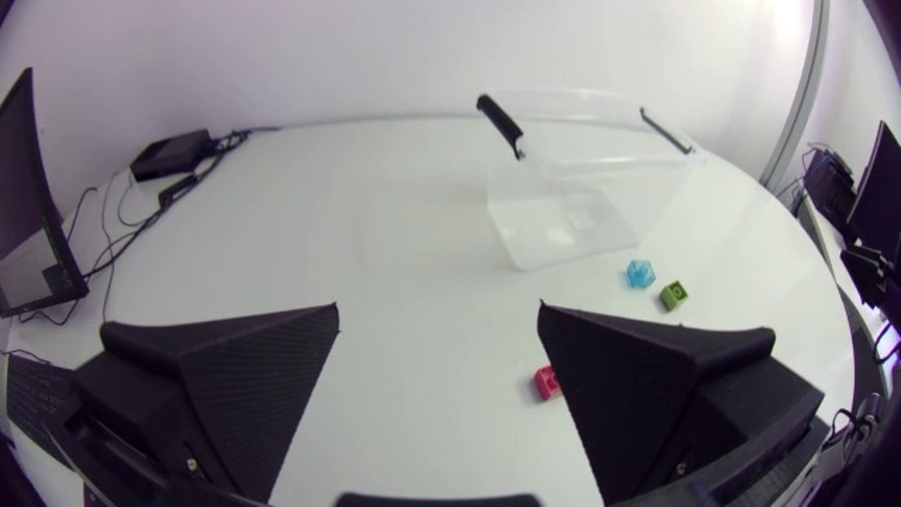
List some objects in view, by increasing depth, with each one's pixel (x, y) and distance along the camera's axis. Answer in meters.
clear plastic box: [587, 172], 0.261 m
red toy block: [548, 387], 0.269 m
green toy block: [672, 295], 0.334 m

